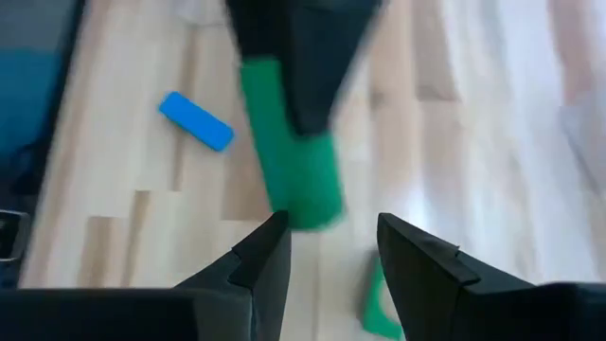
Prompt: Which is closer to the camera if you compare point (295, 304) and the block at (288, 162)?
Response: the block at (288, 162)

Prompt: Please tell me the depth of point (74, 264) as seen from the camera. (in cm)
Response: 27.8 cm

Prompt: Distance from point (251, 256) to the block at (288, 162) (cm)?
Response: 3.7 cm

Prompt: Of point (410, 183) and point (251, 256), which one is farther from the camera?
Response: point (410, 183)

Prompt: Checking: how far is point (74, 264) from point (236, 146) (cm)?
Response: 18.3 cm

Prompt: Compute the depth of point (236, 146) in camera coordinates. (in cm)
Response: 29.3 cm

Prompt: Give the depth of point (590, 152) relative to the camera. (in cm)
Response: 25.9 cm

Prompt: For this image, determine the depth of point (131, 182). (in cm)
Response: 29.3 cm

